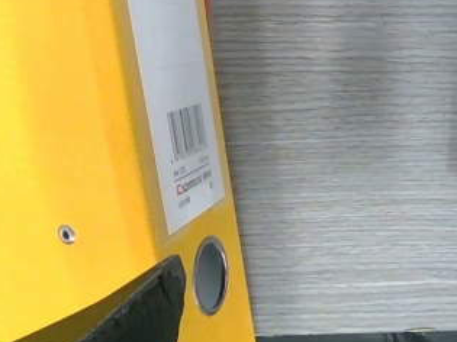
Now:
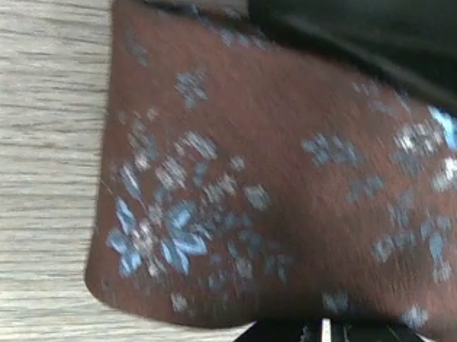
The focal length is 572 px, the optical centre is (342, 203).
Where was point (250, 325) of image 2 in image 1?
on the gripper
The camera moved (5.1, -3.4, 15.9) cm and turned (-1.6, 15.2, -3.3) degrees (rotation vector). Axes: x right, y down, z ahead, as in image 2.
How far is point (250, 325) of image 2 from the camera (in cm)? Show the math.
In image 1: it moves with the camera, so can't triangulate
Estimated depth ≈ 9.7 cm
